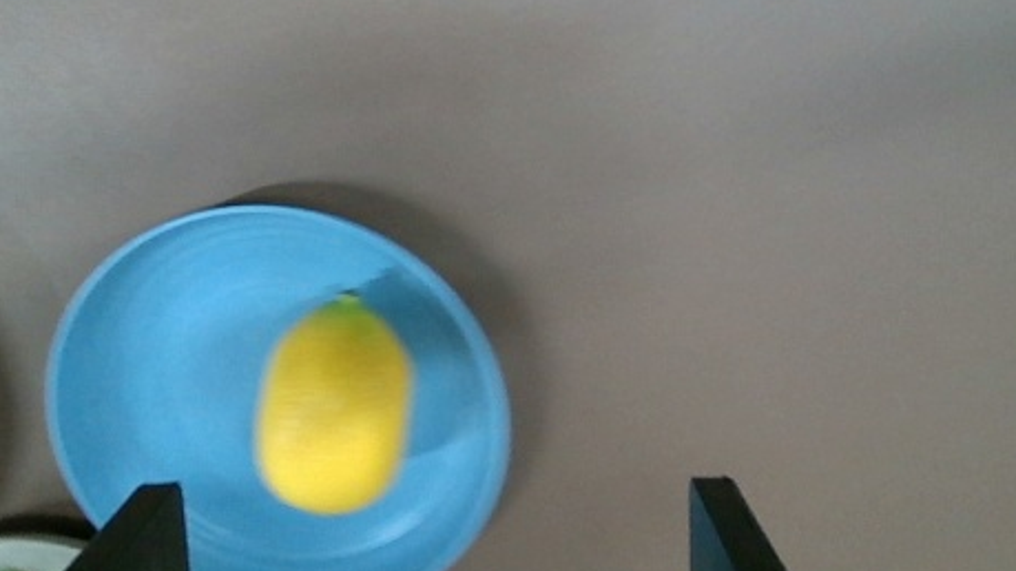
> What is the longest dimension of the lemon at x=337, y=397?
86 millimetres
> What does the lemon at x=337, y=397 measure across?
59 millimetres
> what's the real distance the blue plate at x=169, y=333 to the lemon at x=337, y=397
106 millimetres
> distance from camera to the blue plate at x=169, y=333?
387 millimetres
